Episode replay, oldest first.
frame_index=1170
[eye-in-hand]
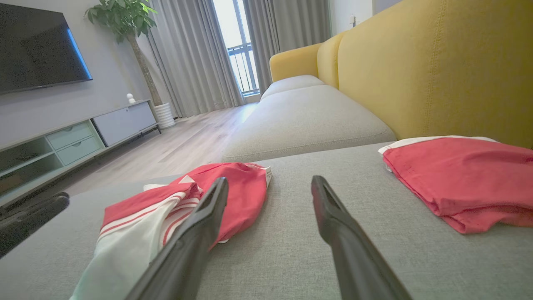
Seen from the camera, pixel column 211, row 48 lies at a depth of 3438 millimeters.
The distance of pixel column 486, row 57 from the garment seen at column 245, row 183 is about 572 millimeters.
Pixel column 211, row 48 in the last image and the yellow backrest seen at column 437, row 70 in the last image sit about 3720 millimeters from each other.
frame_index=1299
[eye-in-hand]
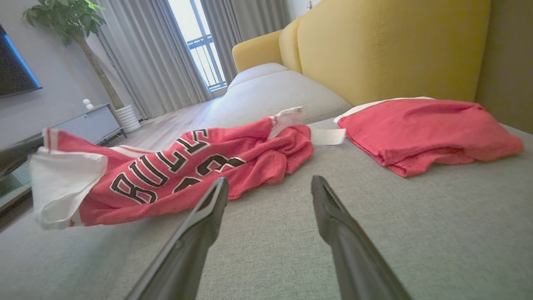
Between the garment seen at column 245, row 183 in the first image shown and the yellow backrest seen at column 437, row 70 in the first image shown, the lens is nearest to the garment.
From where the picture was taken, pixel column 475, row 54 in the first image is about 411 millimeters away.
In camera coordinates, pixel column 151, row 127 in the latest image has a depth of 3018 millimeters.
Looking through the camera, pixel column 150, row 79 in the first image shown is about 3076 millimeters away.
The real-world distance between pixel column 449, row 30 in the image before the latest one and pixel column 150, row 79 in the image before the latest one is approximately 3585 millimeters.
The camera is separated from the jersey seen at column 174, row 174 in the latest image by 256 millimeters.
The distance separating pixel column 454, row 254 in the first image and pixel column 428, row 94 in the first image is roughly 449 millimeters.
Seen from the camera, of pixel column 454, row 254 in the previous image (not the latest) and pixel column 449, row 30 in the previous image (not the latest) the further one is pixel column 449, row 30 in the previous image (not the latest).
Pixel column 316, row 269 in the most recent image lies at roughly 171 millimeters from the camera.
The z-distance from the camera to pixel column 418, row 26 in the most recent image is 458 millimeters.
